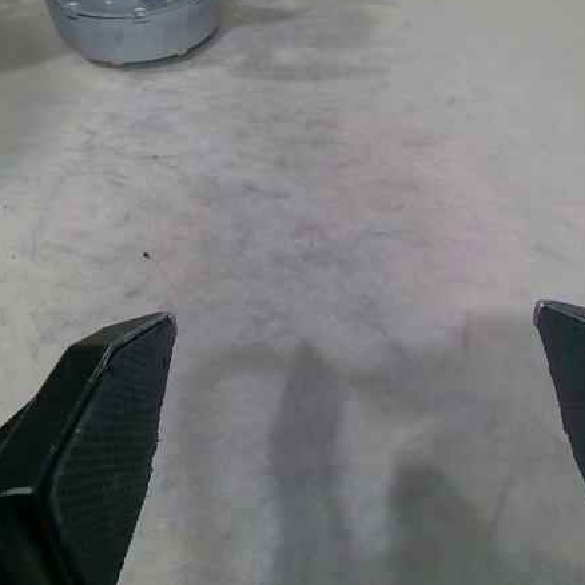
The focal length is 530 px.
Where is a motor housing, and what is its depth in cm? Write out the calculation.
Location: (131, 23)
Edge pixels: (50, 14), (218, 14)
Span in pixels = 218 - 50 = 168 px
Actual span: about 8.9 cm
Distance from the camera = focal length * actual span / span in pixels = 530 * 8.9 / 168 = 28.1 cm
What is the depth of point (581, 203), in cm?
22.6
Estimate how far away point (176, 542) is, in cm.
14.3
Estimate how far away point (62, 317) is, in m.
0.187
